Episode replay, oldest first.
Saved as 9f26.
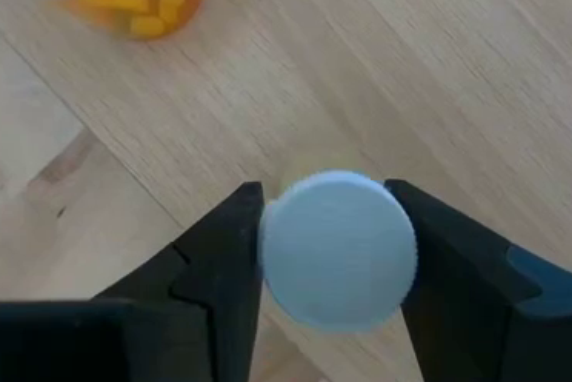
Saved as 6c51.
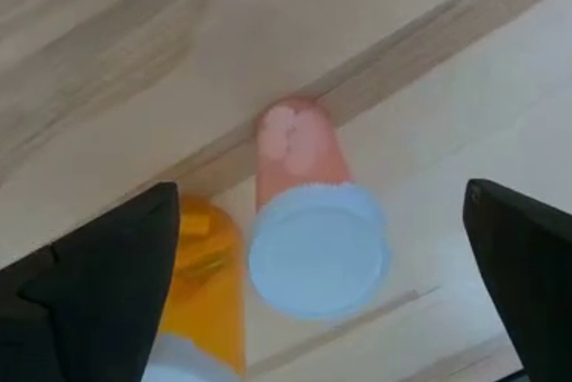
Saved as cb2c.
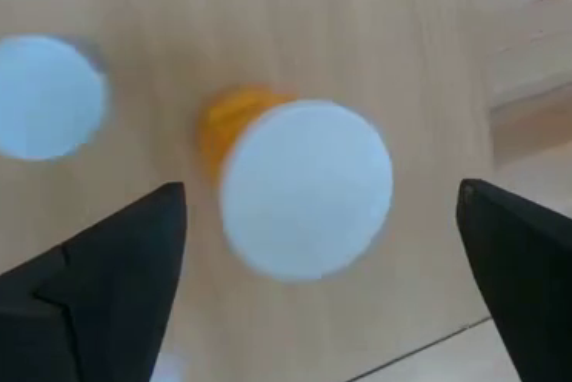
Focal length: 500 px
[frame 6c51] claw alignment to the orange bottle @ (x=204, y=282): left: 3.0cm; down: 3.2cm
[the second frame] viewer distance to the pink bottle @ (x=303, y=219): 9.1cm
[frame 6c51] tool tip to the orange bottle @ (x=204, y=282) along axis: 1.3cm
